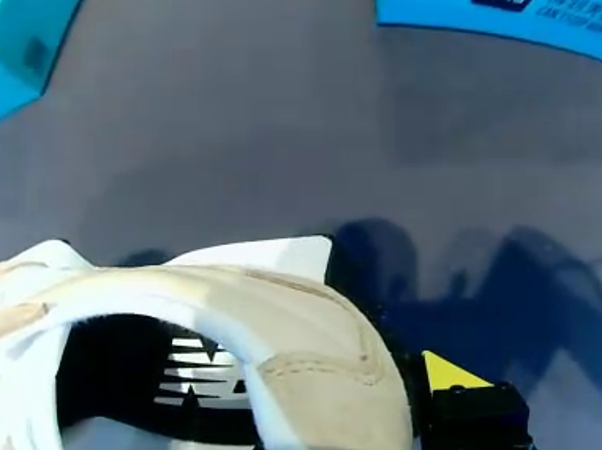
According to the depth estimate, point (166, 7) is 295 mm from the camera.
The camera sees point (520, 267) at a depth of 232 mm.
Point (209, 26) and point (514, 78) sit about 308 mm from each other.
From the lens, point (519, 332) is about 226 mm away.
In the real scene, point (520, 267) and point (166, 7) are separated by 450 mm, point to point.
